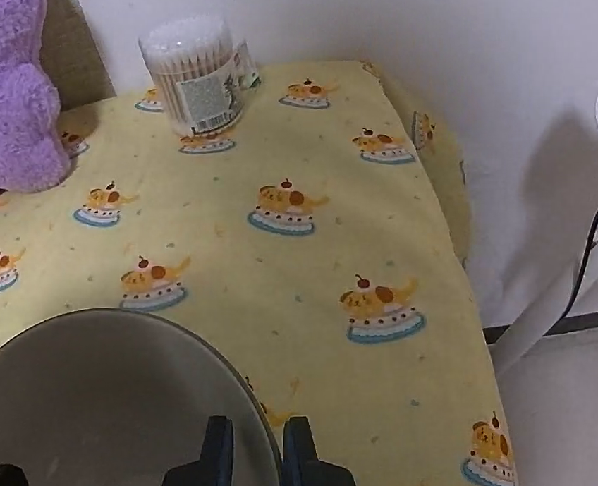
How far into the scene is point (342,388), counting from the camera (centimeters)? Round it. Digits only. 18
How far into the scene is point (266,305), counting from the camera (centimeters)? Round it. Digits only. 20
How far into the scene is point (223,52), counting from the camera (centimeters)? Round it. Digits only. 25
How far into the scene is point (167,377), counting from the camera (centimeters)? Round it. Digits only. 13
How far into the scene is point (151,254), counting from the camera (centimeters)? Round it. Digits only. 23
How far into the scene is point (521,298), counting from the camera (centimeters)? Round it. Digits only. 72
